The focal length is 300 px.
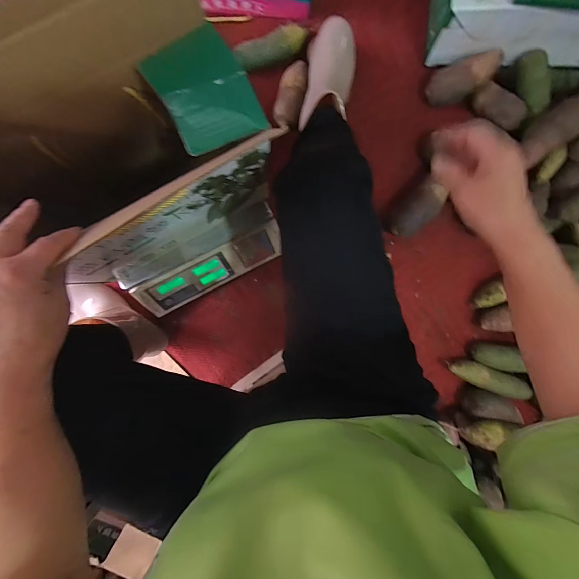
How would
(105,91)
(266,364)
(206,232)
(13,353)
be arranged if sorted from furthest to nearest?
(266,364), (206,232), (105,91), (13,353)

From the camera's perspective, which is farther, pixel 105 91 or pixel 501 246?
pixel 105 91

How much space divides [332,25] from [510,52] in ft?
1.410

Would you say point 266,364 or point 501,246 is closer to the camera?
point 501,246

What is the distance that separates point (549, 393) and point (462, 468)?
0.119m

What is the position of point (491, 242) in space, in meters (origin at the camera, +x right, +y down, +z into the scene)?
(0.194, -0.045, 0.285)

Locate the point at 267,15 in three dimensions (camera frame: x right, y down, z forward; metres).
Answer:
(-0.051, -0.618, 0.669)

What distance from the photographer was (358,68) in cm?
72.4

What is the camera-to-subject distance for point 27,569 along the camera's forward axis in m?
0.228

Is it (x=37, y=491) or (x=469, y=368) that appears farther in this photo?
(x=469, y=368)

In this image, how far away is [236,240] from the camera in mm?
635

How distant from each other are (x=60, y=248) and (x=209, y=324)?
462 millimetres

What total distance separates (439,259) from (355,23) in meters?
0.588

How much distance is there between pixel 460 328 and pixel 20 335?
811 millimetres

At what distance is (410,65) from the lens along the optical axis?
2.263 ft

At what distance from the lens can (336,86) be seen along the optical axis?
588 millimetres

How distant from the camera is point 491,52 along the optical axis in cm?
62.1

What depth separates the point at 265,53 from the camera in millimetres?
639

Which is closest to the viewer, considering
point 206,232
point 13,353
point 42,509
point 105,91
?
point 13,353

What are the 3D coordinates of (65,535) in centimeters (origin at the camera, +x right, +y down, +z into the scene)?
(-18.8, 20.7, 25.0)

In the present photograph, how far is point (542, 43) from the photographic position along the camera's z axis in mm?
633

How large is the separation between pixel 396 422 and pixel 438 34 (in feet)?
2.552

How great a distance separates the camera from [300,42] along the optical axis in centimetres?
64.2
